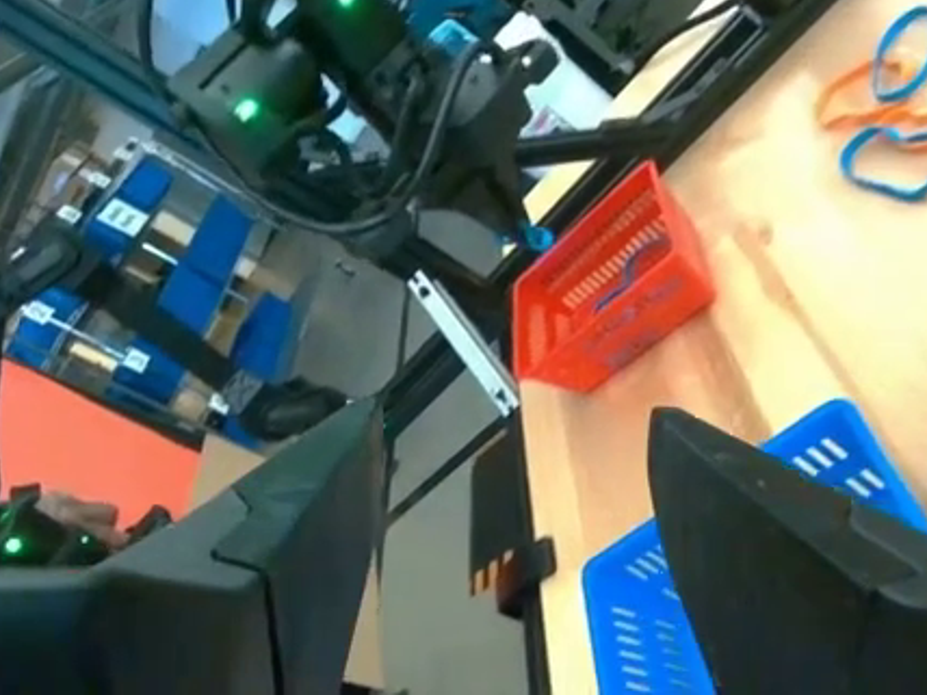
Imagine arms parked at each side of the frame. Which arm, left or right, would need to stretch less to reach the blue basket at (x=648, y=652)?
Right

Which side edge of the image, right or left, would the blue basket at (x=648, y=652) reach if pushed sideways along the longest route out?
Left

